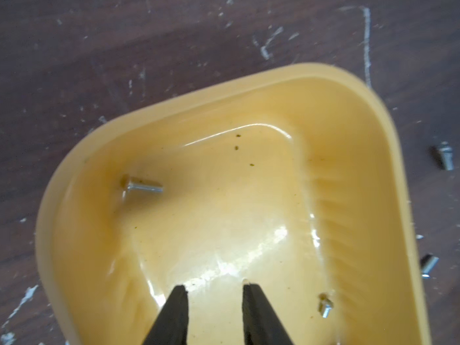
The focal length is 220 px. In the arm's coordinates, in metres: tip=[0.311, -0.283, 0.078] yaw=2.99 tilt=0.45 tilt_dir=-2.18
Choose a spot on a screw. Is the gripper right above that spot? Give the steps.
Screw: at (430, 260)
Where the gripper would land: (194, 241)
Error right in the image ≈ 0.219 m
Error up in the image ≈ -0.035 m
Image right, in the arm's axes = (cos(yaw), sin(yaw)) = (cos(2.99), sin(2.99)) = (-0.989, 0.151)
Image up, in the arm's axes = (-sin(yaw), cos(yaw)) = (-0.151, -0.989)
Move = error right × image right + error up × image up = 0.219 × (-0.989, 0.151) + (-0.035) × (-0.151, -0.989) = (-0.211, 0.068) m
Goal = tip + move = (0.311, -0.283) + (-0.211, 0.068) = (0.100, -0.215) m
Distance to move = √((-0.211)² + 0.068²) = 0.222 m
Lined up (within 0.02 m)? 0.222 ≥ 0.02, so no
